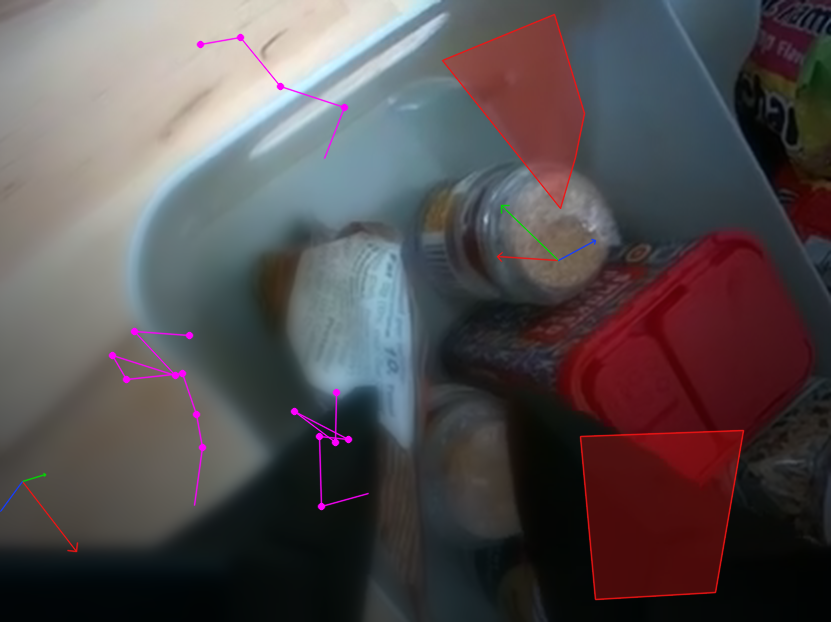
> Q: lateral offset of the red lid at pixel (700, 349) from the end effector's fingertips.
6.2 cm to the right
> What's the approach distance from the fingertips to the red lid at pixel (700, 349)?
approx. 3.9 cm
